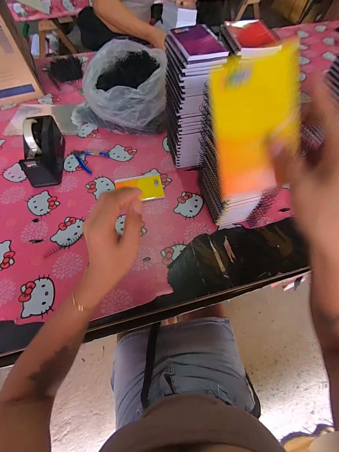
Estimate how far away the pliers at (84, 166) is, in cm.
63.9
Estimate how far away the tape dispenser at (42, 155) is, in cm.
58.3
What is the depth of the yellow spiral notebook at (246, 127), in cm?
21.4
